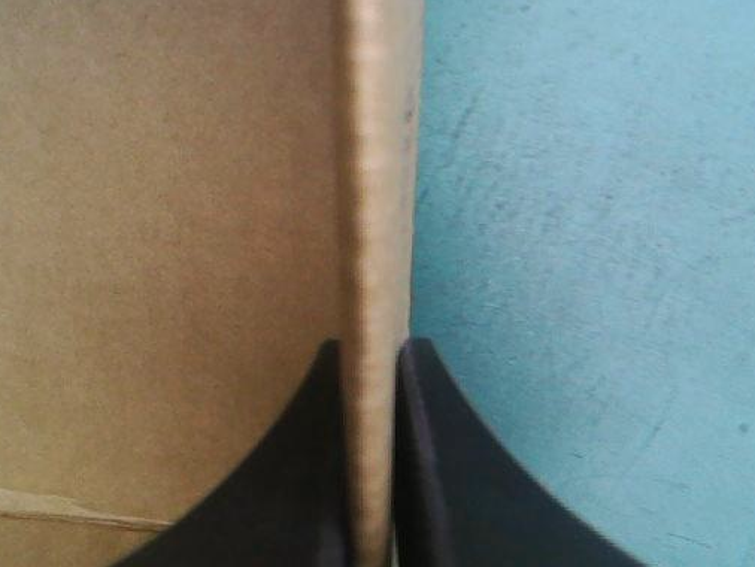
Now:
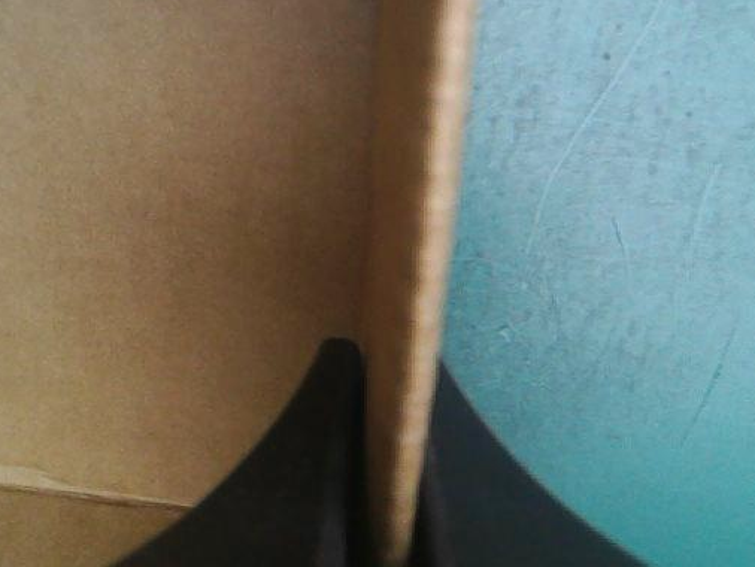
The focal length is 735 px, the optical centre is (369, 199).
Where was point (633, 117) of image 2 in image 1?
[622, 240]
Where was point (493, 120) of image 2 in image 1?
[530, 223]
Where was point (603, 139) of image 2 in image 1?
[600, 250]
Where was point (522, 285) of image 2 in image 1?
[531, 334]
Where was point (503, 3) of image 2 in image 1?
[550, 155]
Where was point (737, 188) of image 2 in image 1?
[687, 302]
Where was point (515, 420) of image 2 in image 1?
[509, 427]
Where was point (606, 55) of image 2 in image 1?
[610, 199]
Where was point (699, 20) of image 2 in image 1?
[674, 189]
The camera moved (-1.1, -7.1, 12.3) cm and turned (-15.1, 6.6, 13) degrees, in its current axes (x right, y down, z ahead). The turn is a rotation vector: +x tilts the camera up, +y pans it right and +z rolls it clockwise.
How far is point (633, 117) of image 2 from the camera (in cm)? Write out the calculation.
Match in image 1: (622, 240)
Lens distortion: small
With the camera's turn undone = (622, 240) rotated by (15.1, -6.6, -13) degrees = (517, -2)
Parallax in y = -2 − 117 = -119 px
Pixels from centre = -2 − 199 = -201 px
Depth = (focal length × move down − pixels from centre × move ahead) ÷ parallax = (735 × (-7.1) − (-201) × 12.3) ÷ (-119) = (-5218.5 − (-2472.3)) ÷ (-119) = -2746.2 ÷ (-119) = 23.1 cm
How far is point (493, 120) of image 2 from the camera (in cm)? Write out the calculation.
Match in image 1: (530, 223)
Lens distortion: small
With the camera's turn undone = (530, 223) rotated by (15.1, -6.6, -13) degrees = (426, 1)
Parallax in y = 1 − 120 = -119 px
Pixels from centre = 1 − 199 = -198 px
Depth = (focal length × move down − pixels from centre × move ahead) ÷ parallax = (735 × (-7.1) − (-198) × 12.3) ÷ (-119) = (-5218.5 − (-2435.4)) ÷ (-119) = -2783.1 ÷ (-119) = 23.4 cm
